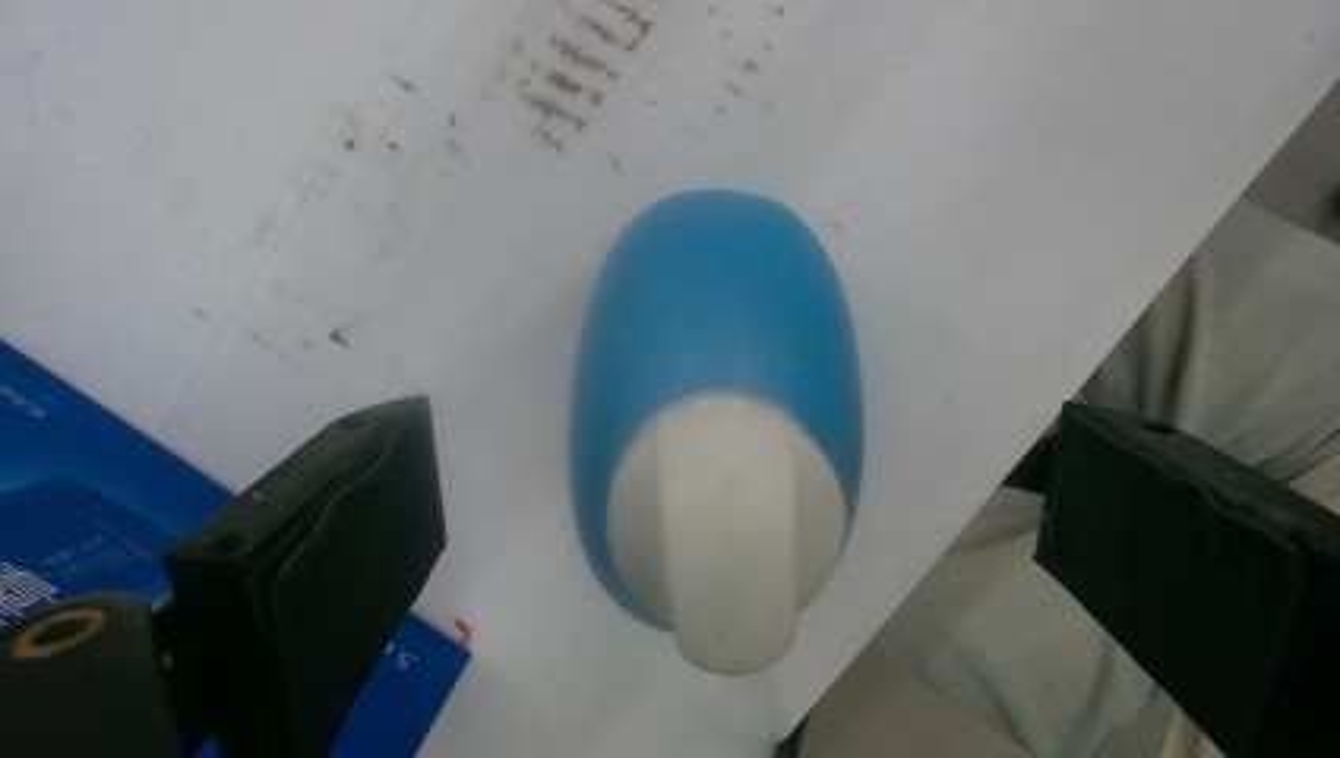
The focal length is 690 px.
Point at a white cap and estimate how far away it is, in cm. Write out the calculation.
Location: (728, 513)
Edge pixels: (645, 424), (798, 609)
Size in the image = √((798 - 645)² + (609 - 424)²) = 240 px
True size ≈ 3.2 cm
Distance = focal length × true size / size in the image = 690 × 3.2 / 240 = 9.2 cm
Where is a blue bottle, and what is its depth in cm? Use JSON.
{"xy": [718, 377], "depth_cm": 10.2}
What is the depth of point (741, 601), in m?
0.09
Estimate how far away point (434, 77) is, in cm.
26.1
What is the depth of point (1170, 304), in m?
0.40
